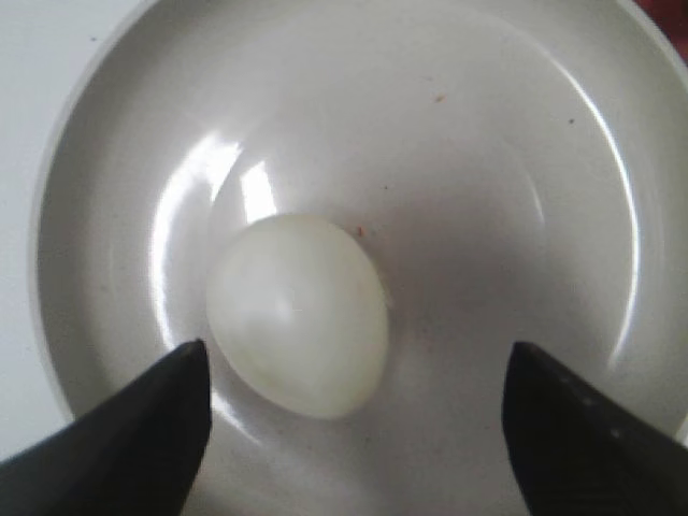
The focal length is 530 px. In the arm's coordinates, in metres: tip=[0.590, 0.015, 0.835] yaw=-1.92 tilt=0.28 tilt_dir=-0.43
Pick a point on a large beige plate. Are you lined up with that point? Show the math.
Large beige plate: pixel (498, 140)
Spot straight below the gripper: (349, 320)
Offset right in the image: about 0.049 m
Offset up in the image: about 0.064 m
Image right, in the arm's axes = (cos(yaw), sin(yaw)) = (cos(-1.92), sin(-1.92)) = (-0.342, -0.940)
Image up, in the arm's axes = (-sin(yaw), cos(yaw)) = (0.940, -0.342)
Move = offset right * image right + offset up * image up = 0.049 * (-0.342, -0.940) + 0.064 * (0.940, -0.342) = (0.043, -0.068) m
Target = tip + move = (0.590, 0.015) + (0.043, -0.068) = (0.633, -0.053) m
Length of the move = sqrt(0.043^2 + (-0.068)^2) = 0.080 m
Lined up (within 0.02 m)? 0.080 >= 0.02, so no
